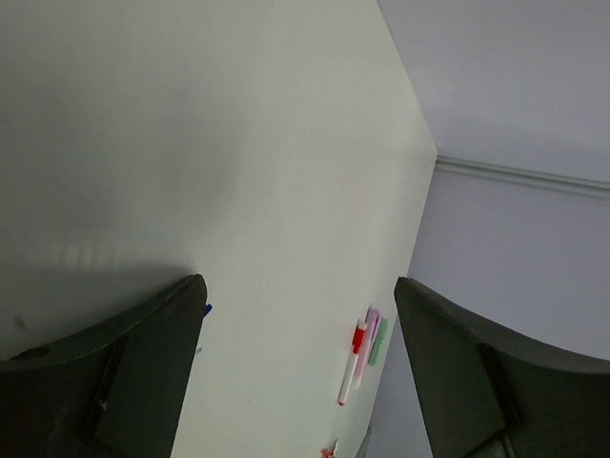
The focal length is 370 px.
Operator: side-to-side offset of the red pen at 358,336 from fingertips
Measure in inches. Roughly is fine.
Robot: Right by 3 in
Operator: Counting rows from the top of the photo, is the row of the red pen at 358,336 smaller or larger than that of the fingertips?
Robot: Larger
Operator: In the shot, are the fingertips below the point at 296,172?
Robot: Yes
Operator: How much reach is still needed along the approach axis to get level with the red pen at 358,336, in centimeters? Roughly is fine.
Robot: Roughly 12 cm
